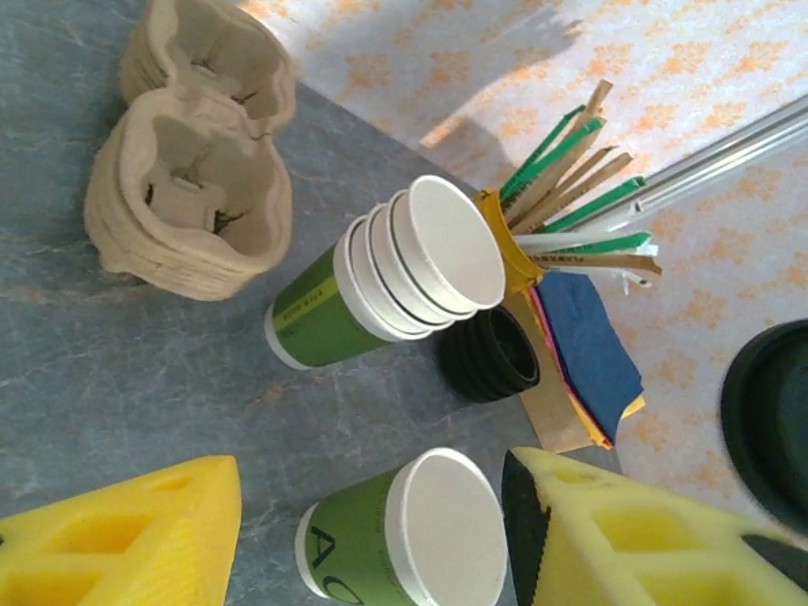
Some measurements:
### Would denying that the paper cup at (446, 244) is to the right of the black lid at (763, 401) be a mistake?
no

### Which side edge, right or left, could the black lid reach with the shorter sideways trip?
right

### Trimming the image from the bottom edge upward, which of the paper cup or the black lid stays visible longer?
the paper cup

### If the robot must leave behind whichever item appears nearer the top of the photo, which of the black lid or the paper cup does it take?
the black lid

